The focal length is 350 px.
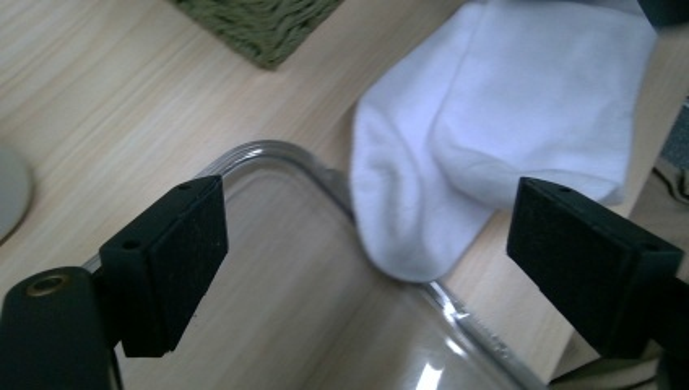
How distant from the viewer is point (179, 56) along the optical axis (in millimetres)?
174

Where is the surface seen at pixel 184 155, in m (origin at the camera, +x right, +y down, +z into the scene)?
(-0.071, -0.018, 0.158)

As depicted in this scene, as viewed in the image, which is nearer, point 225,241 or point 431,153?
point 225,241

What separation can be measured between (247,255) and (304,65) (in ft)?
0.320

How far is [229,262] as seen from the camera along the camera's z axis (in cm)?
14.5

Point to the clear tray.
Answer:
(268, 155)

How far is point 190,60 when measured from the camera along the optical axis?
17.4cm

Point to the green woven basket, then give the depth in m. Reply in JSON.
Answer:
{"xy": [260, 25], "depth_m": 0.145}

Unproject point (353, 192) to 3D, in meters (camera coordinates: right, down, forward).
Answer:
(0.004, -0.001, 0.143)

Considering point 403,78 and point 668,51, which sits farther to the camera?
point 668,51

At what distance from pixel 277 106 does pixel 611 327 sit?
148 mm

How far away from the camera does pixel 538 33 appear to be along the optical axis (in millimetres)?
185

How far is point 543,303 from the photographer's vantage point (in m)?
0.147

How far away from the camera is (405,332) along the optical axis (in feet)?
0.459

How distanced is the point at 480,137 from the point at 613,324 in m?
0.113

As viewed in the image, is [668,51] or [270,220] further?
[668,51]

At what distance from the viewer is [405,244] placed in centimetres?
13.9

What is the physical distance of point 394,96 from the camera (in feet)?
0.538

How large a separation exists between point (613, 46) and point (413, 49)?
10.4 centimetres

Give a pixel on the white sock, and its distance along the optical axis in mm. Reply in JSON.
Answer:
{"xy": [504, 122], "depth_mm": 172}
